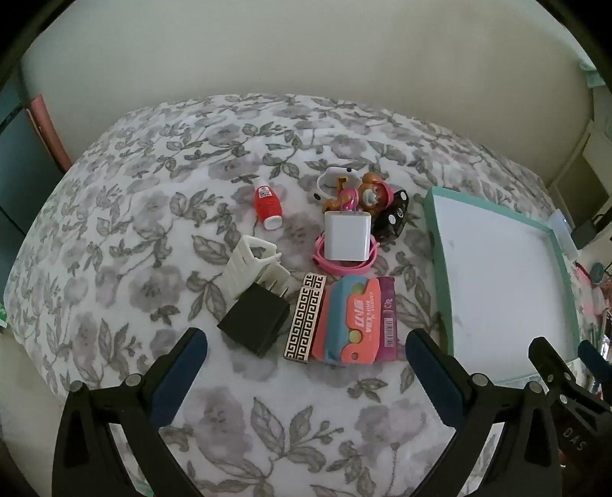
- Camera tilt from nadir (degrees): 31
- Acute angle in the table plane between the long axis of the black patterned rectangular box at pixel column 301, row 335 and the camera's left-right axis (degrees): 77
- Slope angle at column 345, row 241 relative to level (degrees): 46
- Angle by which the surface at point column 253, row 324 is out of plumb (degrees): 87
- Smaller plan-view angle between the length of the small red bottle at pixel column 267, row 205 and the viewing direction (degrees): 22
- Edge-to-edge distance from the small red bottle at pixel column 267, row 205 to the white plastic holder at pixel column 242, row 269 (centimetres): 3.8
